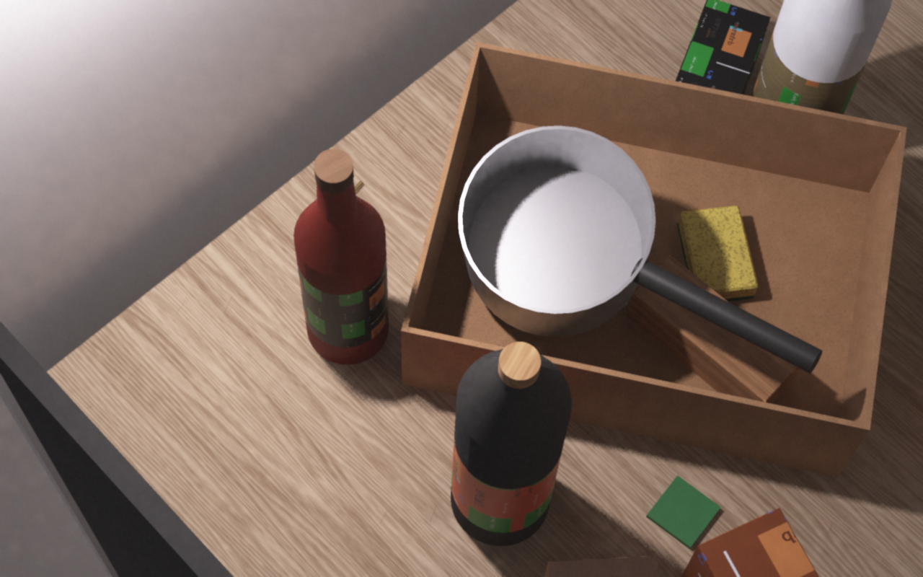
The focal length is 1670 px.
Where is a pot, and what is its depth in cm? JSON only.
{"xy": [580, 241], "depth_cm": 153.3}
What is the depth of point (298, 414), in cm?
151.1
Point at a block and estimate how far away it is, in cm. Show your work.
Pixel: (709, 344)
Opposite edges: (627, 312), (782, 392)
Apparent size = √((782 - 627)² + (392 - 312)²) = 174 px
Actual size ≈ 16.2 cm
Depth = focal length × actual size / apparent size = 1670 × 16.2 / 174 = 155.5 cm
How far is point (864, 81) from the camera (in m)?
1.679
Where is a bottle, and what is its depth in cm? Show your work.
Pixel: (508, 443)
Opposite edges: (453, 440), (562, 447)
Apparent size = √((562 - 453)² + (447 - 440)²) = 109 px
Actual size ≈ 8.6 cm
Depth = focal length × actual size / apparent size = 1670 × 8.6 / 109 = 131.8 cm
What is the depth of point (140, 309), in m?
1.552
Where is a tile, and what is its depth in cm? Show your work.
Pixel: (683, 512)
Opposite edges: (662, 495), (704, 527)
Apparent size = √((704 - 662)² + (527 - 495)²) = 53 px
Actual size ≈ 4.6 cm
Depth = focal length × actual size / apparent size = 1670 × 4.6 / 53 = 144.9 cm
